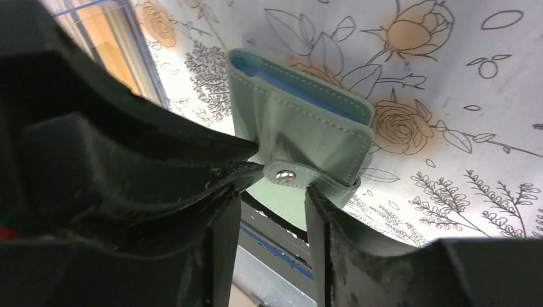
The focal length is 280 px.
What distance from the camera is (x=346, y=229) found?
8.6 cm

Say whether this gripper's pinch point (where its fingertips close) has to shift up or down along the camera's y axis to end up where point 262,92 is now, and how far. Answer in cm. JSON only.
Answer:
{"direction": "up", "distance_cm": 4.7}

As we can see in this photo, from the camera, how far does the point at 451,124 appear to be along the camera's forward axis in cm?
9.8

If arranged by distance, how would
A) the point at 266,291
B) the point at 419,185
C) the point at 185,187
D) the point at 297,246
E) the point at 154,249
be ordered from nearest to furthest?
the point at 154,249 < the point at 185,187 < the point at 419,185 < the point at 297,246 < the point at 266,291

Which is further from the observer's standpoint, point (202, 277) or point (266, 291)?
point (266, 291)

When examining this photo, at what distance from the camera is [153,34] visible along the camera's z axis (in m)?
0.17

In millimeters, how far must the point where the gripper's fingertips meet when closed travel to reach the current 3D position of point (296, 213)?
38

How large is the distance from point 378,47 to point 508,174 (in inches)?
2.54

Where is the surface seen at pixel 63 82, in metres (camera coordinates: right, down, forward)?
(-0.054, -0.019, 0.070)

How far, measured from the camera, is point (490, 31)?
76 mm

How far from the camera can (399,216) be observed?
0.477ft

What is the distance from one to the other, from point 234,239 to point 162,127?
53 mm

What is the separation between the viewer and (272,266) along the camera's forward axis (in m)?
0.33

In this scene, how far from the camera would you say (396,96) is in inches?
4.11

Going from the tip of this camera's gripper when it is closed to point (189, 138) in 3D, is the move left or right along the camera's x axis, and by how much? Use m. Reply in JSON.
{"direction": "left", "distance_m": 0.035}

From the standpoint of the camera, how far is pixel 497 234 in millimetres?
116

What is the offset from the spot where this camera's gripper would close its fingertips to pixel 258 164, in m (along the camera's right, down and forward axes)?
(-0.008, -0.014, 0.002)

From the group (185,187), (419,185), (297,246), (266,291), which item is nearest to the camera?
(185,187)

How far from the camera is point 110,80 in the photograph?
9.1 cm

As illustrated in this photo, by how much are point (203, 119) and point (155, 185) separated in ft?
0.44

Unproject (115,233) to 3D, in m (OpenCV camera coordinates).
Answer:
(-0.042, 0.020, 0.073)

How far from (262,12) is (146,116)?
0.06 meters

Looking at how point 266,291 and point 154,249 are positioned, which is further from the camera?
point 266,291

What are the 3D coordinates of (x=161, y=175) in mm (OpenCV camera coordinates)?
(-36, 6, 87)

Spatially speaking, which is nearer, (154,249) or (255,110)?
(154,249)

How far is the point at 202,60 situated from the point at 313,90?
0.257ft
